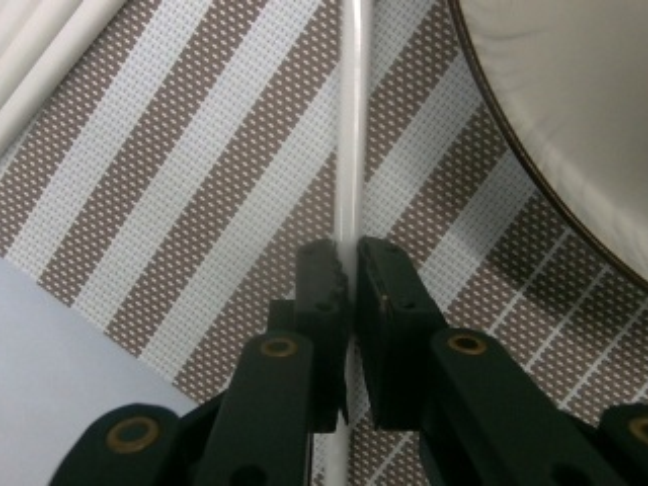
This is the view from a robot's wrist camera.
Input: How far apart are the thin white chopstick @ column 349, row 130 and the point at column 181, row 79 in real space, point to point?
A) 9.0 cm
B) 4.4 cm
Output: B
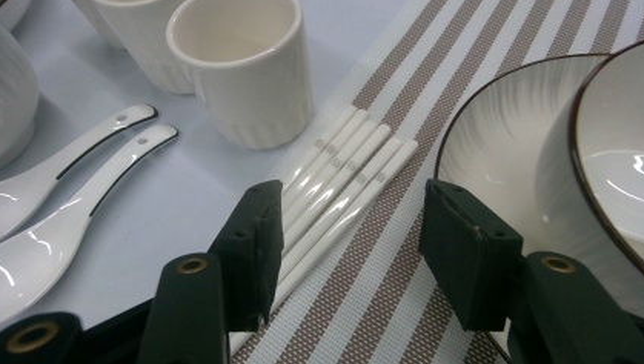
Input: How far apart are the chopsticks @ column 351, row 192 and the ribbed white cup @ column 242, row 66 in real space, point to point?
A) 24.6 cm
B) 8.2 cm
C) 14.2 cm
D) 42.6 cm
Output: B
